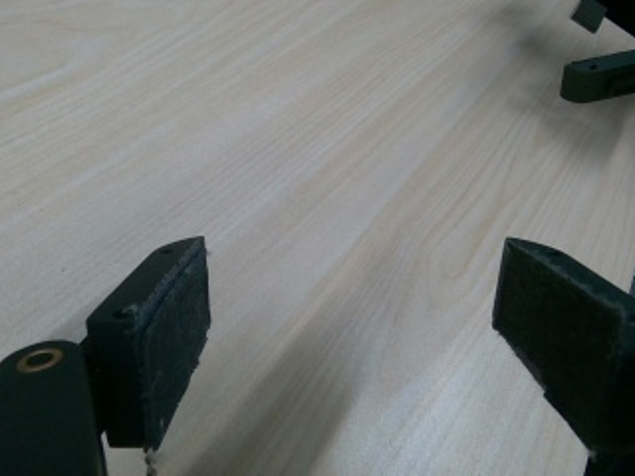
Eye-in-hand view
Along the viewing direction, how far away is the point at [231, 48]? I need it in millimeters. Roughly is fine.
191

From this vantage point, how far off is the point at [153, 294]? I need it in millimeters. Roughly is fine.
73

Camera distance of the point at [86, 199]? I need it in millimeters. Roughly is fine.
136

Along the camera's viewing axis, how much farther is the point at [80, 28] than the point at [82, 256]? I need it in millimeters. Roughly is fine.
43

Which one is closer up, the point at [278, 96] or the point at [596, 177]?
point at [278, 96]

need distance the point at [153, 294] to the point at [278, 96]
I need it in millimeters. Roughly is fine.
133

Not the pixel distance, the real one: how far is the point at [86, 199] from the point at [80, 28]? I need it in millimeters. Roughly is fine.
81

